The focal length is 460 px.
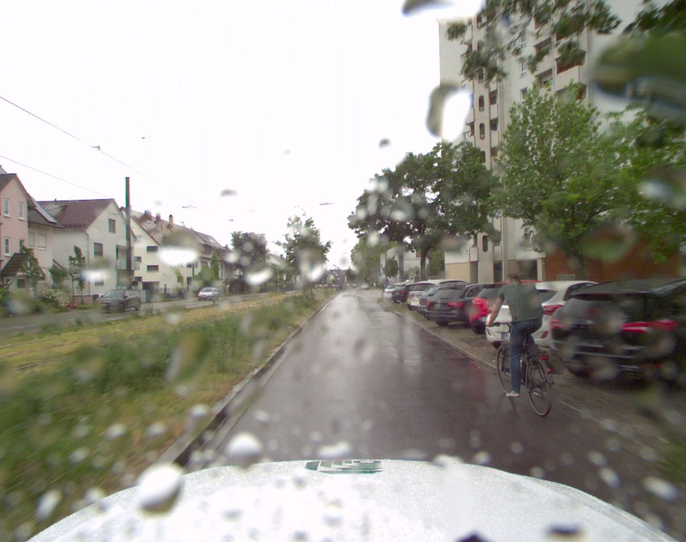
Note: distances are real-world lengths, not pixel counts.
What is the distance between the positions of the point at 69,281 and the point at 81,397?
4532cm

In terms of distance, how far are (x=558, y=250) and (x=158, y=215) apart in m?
57.2

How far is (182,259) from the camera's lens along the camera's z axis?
6852cm

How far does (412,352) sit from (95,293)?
44.0m

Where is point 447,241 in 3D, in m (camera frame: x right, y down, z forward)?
(6.39, -1.76, 28.76)

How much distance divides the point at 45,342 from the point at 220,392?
35.7ft

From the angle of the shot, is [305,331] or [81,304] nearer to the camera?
[305,331]

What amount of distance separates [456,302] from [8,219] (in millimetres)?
33006

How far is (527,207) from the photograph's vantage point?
2316cm

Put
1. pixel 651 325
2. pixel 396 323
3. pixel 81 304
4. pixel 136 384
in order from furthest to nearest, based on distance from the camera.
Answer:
pixel 81 304
pixel 396 323
pixel 136 384
pixel 651 325

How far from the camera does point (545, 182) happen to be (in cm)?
2122

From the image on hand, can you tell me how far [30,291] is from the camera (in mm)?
35789

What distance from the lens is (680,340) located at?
587cm

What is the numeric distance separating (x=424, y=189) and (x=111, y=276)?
118ft

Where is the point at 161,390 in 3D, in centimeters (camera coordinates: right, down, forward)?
(-249, 162, 626)

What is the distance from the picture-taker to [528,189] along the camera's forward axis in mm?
20864

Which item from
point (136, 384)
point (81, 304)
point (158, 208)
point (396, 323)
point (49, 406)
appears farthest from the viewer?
point (158, 208)

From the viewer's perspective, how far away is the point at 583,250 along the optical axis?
68.8ft

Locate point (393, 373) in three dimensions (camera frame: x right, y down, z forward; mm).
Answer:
(880, 1776, 8050)

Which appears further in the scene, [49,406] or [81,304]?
[81,304]

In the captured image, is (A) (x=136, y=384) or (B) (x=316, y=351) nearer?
(A) (x=136, y=384)

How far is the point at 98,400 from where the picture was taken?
5.70 metres

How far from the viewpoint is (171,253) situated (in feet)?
212
